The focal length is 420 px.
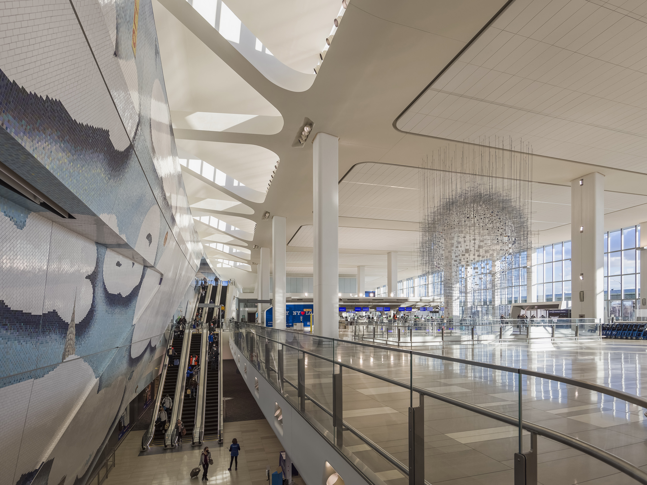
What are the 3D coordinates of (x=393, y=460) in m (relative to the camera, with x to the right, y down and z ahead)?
(0.64, 1.98, 3.79)

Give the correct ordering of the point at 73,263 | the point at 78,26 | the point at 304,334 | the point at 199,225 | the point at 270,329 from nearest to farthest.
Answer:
the point at 78,26 → the point at 73,263 → the point at 304,334 → the point at 270,329 → the point at 199,225

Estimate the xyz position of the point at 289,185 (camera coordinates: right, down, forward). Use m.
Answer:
(-1.42, -2.37, 17.30)

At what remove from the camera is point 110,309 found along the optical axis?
626cm

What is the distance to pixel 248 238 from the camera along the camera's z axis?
2979 cm

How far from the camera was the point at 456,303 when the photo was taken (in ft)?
51.9

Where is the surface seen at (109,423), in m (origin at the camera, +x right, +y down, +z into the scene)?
(-4.39, 3.72, 8.50)

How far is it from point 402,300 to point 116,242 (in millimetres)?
40300

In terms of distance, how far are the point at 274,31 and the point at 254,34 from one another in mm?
479

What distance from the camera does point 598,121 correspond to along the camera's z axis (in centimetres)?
1149

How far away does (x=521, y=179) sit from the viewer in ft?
50.5

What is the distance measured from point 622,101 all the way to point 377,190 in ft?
33.4

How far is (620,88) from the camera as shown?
9865mm

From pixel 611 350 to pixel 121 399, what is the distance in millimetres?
15385

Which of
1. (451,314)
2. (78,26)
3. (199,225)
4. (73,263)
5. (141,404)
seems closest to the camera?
(78,26)

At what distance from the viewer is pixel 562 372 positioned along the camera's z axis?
27.6 feet

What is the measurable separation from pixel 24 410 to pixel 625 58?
11.6m

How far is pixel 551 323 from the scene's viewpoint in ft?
57.0

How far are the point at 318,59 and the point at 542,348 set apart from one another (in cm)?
1341

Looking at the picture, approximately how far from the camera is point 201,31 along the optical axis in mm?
7993

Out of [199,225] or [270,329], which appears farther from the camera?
[199,225]

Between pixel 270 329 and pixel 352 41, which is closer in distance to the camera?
pixel 352 41

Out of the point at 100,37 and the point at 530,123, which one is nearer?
the point at 100,37
